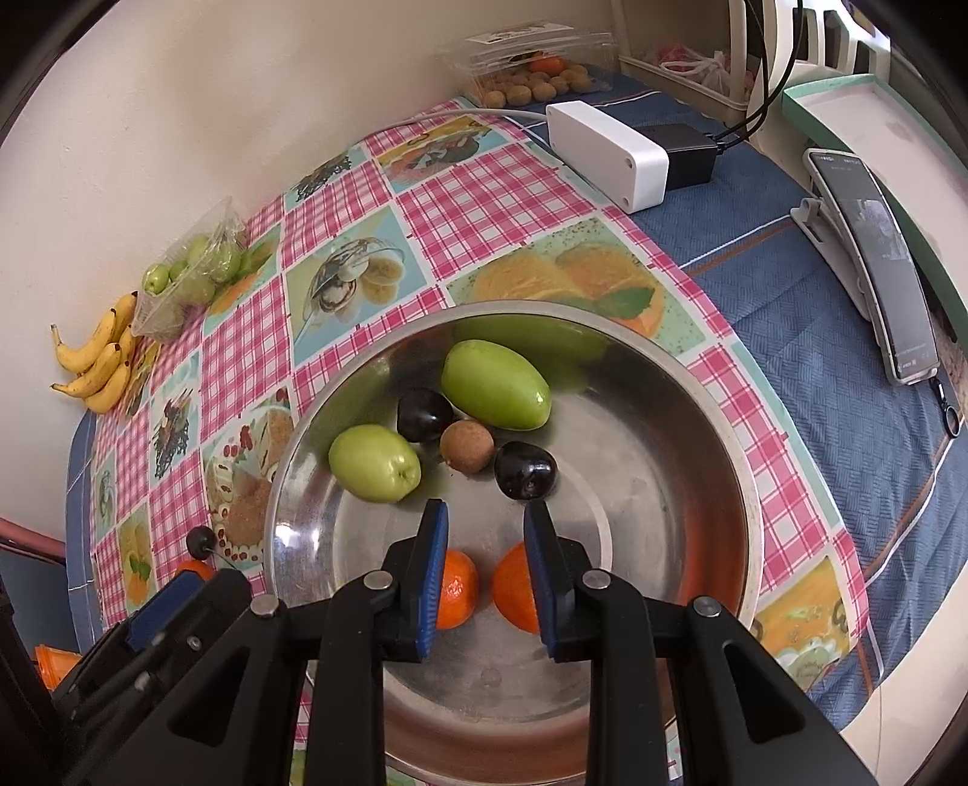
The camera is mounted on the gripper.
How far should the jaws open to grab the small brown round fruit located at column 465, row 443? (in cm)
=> 2.4cm
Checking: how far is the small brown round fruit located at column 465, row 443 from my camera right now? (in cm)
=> 16.3cm
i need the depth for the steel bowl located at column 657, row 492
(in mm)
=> 151mm
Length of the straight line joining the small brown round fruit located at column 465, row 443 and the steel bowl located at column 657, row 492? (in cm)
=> 9.0cm
